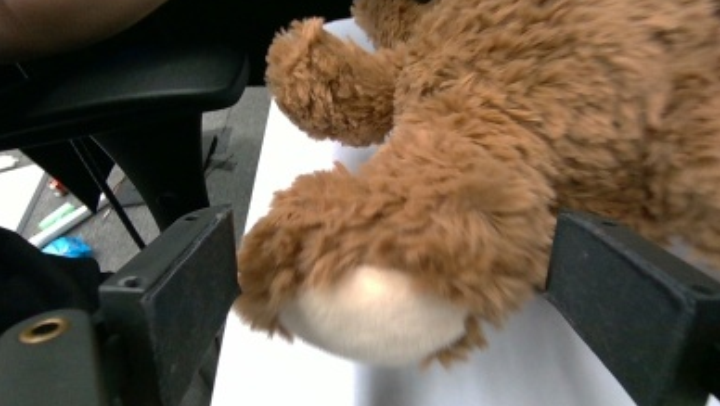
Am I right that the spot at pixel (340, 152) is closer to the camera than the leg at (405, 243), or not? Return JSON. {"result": false}
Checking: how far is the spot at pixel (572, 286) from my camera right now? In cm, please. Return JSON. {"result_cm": 9.2}
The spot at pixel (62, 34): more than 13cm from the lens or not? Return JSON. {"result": true}
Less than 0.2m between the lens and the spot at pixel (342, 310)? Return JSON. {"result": true}
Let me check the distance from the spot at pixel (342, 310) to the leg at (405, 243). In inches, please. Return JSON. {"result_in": 1.1}
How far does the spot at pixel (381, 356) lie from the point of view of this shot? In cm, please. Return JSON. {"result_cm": 12.3}
